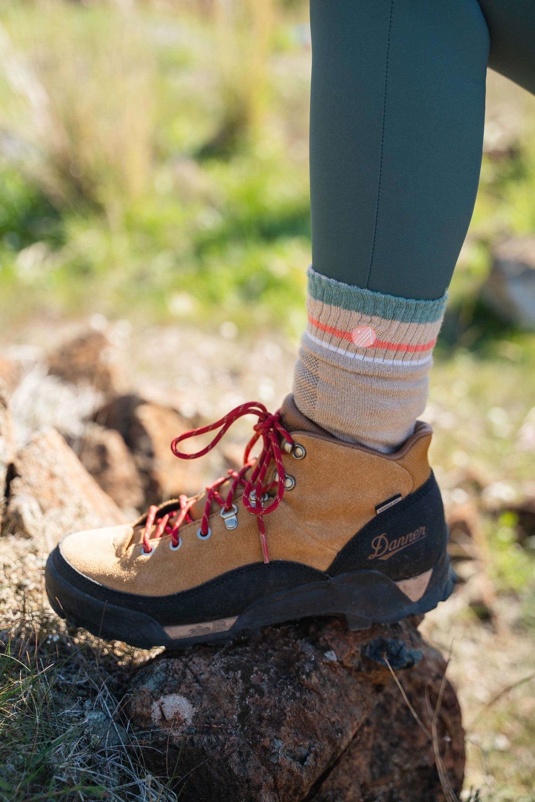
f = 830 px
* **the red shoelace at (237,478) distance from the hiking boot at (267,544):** 5.7 cm
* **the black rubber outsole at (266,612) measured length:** 28.8 cm
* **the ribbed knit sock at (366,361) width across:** 9.2 cm
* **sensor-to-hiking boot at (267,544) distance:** 60.4 cm
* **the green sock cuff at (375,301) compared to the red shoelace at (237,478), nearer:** the green sock cuff
